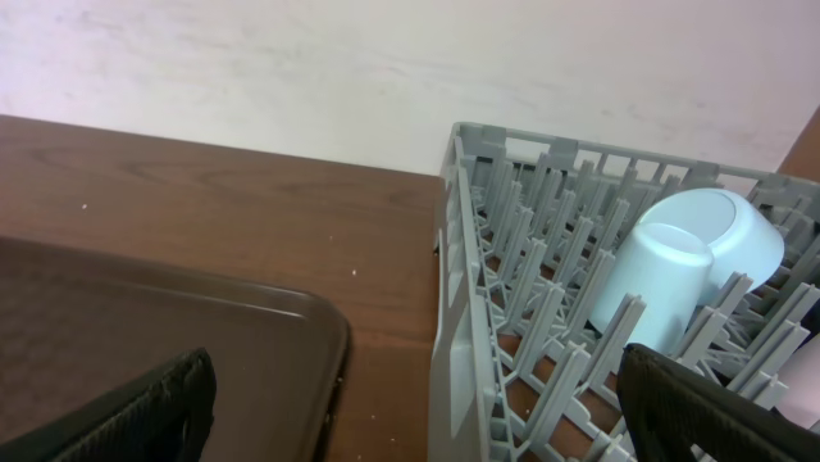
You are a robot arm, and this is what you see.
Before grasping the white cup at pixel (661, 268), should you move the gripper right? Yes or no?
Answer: Yes.
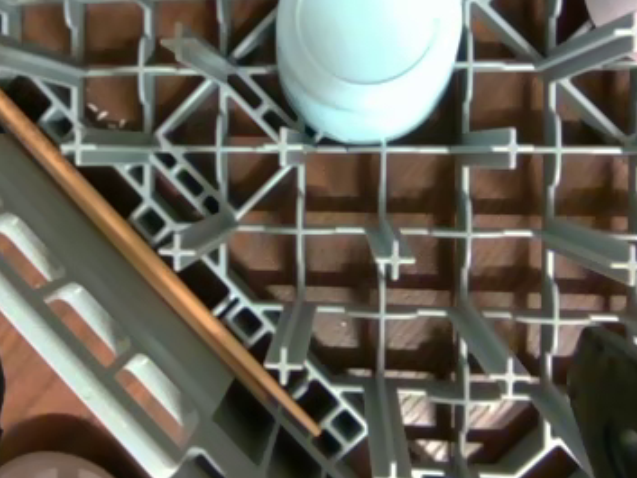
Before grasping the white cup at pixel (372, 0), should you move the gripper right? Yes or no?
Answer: Yes.
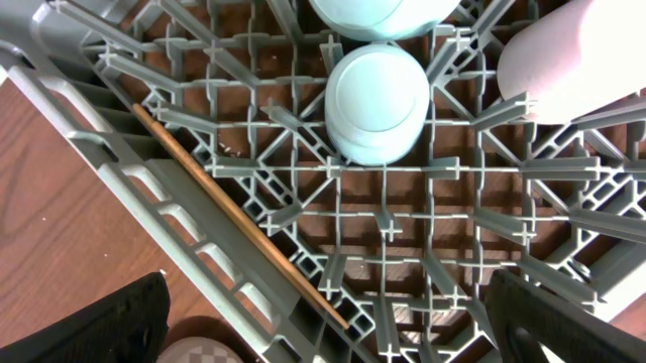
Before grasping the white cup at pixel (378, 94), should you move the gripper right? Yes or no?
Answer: Yes.
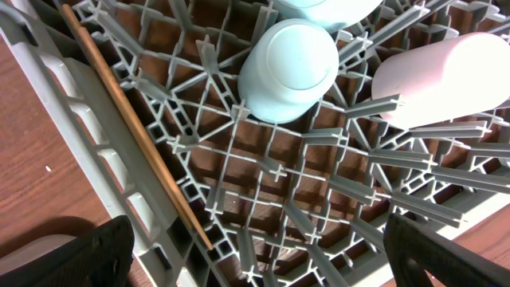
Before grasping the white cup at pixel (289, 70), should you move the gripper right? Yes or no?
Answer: Yes.
